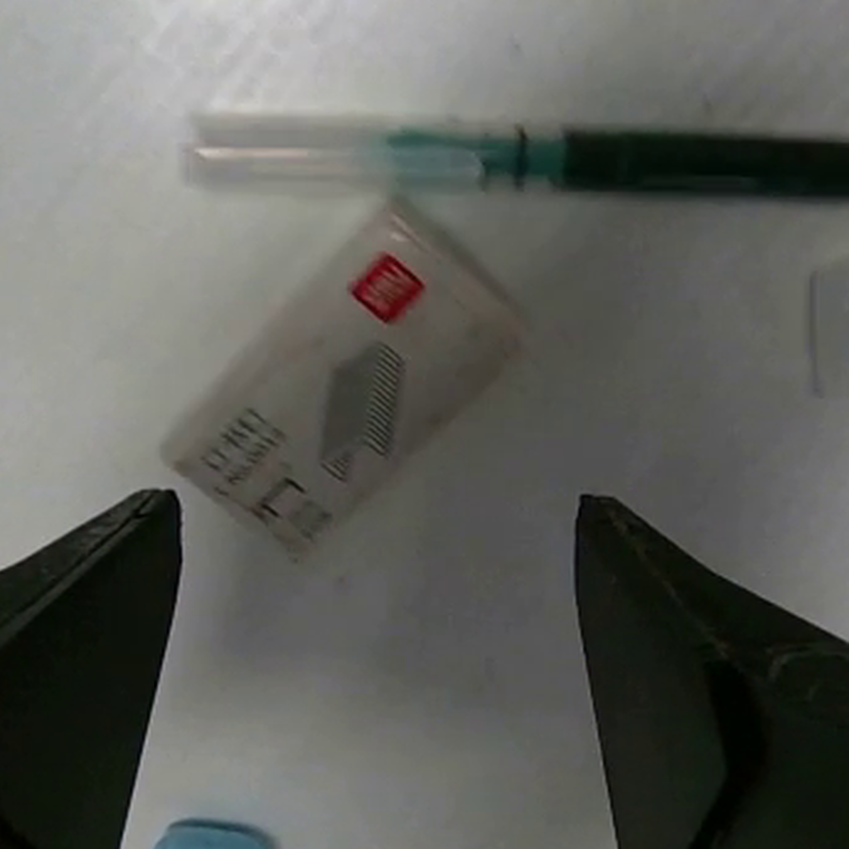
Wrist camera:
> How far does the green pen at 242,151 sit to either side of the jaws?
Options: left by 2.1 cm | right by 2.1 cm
left by 2.1 cm
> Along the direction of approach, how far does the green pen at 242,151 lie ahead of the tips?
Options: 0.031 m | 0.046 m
0.046 m
